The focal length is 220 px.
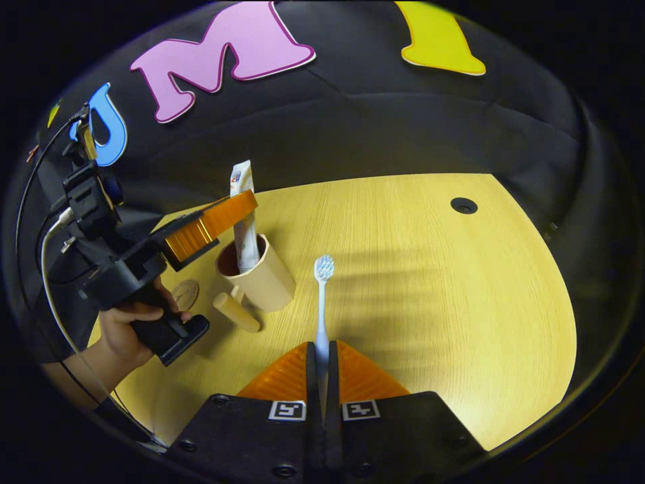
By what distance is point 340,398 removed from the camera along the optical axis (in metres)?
0.066

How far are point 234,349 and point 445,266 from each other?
0.331 m

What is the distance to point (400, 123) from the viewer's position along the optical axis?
0.344 m

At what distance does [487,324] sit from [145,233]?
3.595ft

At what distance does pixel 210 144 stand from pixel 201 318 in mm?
426

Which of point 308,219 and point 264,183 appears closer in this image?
point 308,219

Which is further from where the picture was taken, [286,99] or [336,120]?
[336,120]

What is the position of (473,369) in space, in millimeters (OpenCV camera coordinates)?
(175, 162, 158)

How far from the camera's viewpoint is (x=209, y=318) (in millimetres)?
307

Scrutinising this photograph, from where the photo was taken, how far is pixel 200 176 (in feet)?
1.639

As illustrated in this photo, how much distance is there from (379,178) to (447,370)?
17.99 inches

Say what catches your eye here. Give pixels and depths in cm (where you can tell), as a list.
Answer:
- desk [426,282]: 26.5 cm
- toothbrush [322,302]
- cup [261,275]: 24.6 cm

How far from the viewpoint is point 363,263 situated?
31.8 centimetres

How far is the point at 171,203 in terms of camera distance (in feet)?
1.997

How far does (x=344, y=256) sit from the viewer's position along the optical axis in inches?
13.29

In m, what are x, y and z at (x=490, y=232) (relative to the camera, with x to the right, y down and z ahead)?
(0.292, -0.022, 0.294)

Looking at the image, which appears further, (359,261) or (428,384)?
(359,261)

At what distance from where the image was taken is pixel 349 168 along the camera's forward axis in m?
0.470
